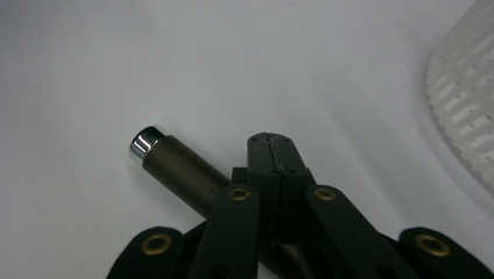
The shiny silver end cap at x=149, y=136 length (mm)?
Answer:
15 mm.
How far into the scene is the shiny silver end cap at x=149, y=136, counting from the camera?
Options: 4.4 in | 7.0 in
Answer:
4.4 in
